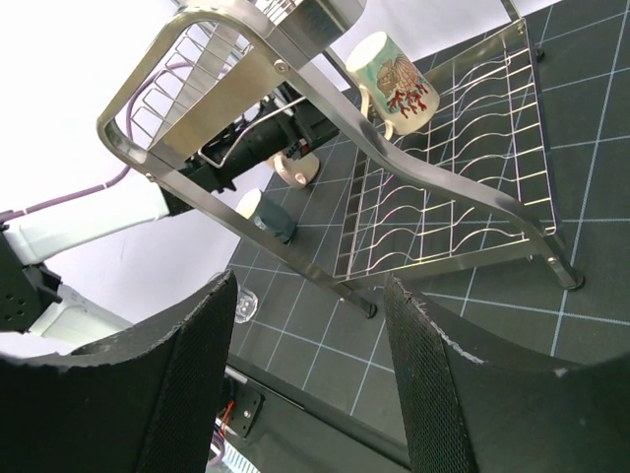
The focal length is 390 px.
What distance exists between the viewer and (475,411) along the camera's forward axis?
66 mm

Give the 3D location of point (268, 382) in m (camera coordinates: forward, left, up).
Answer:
(0.642, 0.081, -0.244)

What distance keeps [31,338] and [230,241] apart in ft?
1.543

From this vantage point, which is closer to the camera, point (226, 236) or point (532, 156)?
point (532, 156)

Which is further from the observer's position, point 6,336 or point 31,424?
point 6,336

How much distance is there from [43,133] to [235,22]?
0.750 metres

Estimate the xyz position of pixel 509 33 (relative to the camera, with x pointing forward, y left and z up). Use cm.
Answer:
(55.6, -28.1, 29.5)

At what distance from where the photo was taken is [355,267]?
63.2 centimetres

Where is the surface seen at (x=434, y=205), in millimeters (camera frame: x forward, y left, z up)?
(578, -177, 46)

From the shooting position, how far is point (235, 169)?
54.0cm

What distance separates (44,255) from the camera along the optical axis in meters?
0.465

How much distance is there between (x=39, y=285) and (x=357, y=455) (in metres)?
0.440

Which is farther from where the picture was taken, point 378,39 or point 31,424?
point 378,39

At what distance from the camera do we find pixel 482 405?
0.206ft

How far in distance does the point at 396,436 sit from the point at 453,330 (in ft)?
1.355

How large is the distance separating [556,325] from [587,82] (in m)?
0.332

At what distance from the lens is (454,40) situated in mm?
756

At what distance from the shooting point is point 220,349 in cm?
12.4

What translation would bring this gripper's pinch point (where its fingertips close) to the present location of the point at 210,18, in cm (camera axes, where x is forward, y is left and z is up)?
(6.7, 5.8, 14.2)

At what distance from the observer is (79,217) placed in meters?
0.467

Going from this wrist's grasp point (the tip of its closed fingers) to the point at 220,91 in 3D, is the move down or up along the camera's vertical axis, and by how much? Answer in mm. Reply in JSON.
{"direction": "up", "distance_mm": 124}

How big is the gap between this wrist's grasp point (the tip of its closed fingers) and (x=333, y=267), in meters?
0.525

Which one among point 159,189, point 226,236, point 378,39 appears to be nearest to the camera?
point 159,189

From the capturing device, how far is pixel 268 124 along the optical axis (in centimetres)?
54.6

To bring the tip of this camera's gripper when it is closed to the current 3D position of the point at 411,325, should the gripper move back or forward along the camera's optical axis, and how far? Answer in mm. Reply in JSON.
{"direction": "back", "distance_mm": 41}

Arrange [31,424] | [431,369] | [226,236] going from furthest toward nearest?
[226,236] → [431,369] → [31,424]

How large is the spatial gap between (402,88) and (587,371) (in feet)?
1.919
